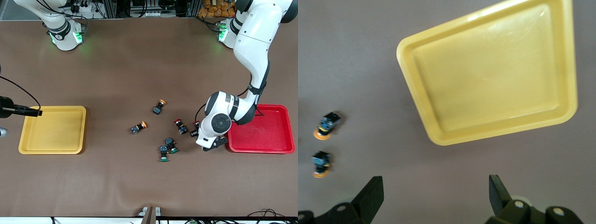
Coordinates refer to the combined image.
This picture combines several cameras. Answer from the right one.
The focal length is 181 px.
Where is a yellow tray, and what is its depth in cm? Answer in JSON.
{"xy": [493, 75], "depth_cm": 39.2}
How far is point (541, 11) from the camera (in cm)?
33.1
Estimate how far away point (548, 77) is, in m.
0.376
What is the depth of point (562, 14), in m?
0.309
